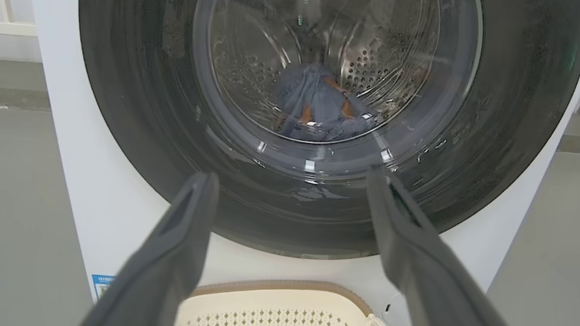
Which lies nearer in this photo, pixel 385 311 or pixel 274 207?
pixel 274 207

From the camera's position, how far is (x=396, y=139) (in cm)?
43.9

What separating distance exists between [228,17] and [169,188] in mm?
188

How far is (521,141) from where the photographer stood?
0.373 meters

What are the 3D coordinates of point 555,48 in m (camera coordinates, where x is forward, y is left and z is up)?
(0.319, -0.242, 0.103)

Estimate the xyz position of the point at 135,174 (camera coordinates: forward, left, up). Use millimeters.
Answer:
(428, 173, -13)

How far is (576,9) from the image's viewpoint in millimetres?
297

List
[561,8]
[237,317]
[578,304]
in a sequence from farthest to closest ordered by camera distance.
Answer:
[578,304] > [237,317] > [561,8]

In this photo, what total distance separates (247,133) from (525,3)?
0.999 feet

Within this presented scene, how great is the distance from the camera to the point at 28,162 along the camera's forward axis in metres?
0.914

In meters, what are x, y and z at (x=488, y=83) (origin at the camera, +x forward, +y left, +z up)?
(0.358, -0.197, 0.078)

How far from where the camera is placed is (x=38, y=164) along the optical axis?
91.3 centimetres

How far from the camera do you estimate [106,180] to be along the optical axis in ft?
1.421

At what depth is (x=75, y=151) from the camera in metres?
0.416

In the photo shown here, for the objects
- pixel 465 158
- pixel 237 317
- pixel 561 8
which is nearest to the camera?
pixel 561 8

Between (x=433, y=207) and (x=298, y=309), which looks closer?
(x=433, y=207)

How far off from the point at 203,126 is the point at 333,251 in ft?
0.667

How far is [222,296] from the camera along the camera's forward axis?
0.518 m

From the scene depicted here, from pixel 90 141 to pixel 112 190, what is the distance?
0.208ft

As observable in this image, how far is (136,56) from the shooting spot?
33.4 centimetres

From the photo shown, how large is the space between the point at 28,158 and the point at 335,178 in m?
0.847

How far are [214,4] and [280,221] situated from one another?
23.9 cm
